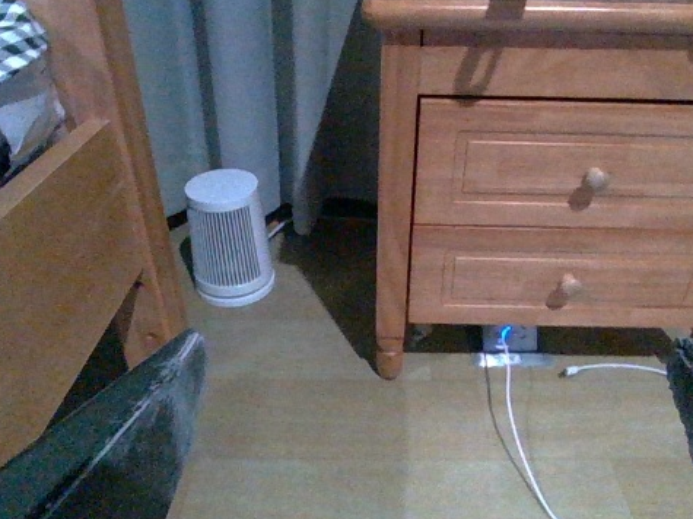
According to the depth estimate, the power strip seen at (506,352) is 32.1 in from the camera.
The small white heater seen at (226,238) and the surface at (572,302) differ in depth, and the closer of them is the surface at (572,302).
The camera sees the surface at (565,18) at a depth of 19.7 in.
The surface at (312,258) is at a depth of 42.5 in.
